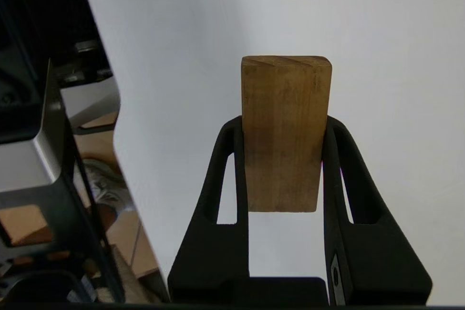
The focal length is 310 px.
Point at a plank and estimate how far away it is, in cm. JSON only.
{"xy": [284, 80], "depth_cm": 9.3}
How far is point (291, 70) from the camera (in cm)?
9.1
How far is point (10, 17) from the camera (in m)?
0.280
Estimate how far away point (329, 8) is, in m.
0.302
